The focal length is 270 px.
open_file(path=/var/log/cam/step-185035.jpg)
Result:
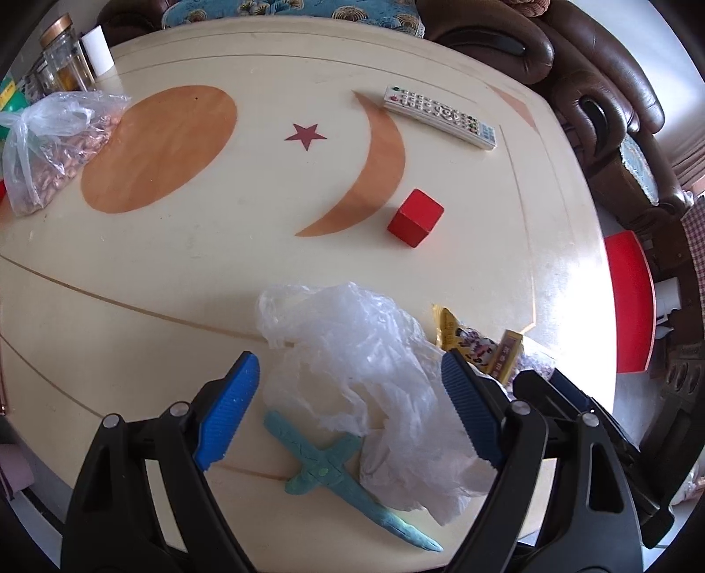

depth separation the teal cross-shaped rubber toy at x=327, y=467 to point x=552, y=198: 13.2 cm
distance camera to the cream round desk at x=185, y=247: 18.0 cm
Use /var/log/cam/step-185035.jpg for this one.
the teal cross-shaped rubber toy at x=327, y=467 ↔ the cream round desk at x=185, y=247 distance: 18.8 cm
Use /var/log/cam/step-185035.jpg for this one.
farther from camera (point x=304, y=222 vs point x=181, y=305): point x=304, y=222
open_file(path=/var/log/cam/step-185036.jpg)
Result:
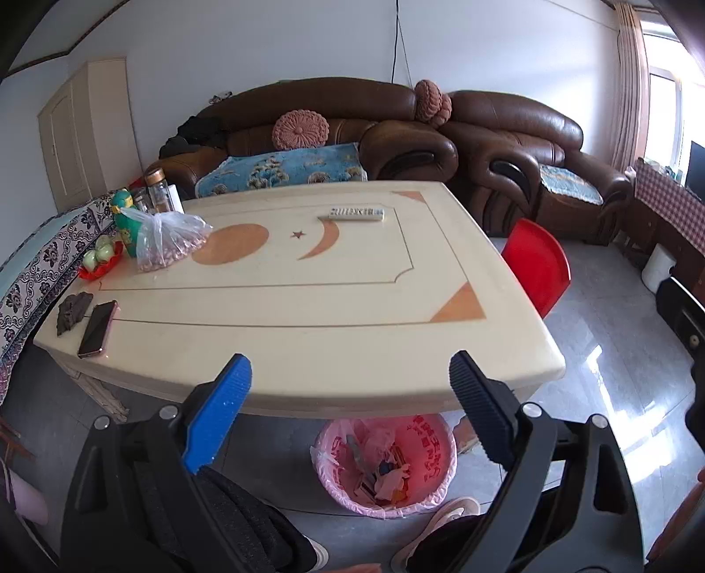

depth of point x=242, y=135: 160.7 cm
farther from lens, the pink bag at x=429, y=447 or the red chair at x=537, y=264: the red chair
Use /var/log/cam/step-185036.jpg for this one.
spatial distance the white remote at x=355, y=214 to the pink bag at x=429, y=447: 57.3 cm
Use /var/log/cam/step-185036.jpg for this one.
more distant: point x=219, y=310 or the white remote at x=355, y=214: the white remote at x=355, y=214
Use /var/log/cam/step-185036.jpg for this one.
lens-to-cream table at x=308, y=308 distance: 43.7 cm
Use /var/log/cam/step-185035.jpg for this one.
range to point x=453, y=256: 21.9 cm
